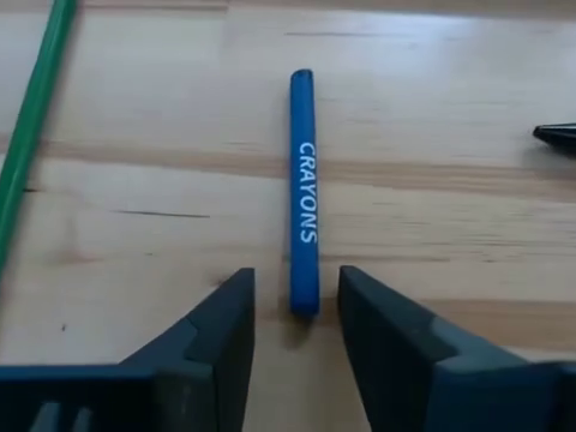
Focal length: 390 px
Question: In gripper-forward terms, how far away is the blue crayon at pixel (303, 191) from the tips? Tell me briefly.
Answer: 0.9 centimetres from the fingertips.

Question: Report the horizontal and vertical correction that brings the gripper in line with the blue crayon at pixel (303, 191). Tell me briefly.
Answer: 0.0 centimetres left and 2.4 centimetres up.

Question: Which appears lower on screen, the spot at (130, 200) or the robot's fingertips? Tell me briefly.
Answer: The robot's fingertips are lower in the camera image.

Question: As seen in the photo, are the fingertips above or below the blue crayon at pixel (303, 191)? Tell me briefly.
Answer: In the photo, the fingertips are below the blue crayon at pixel (303, 191).

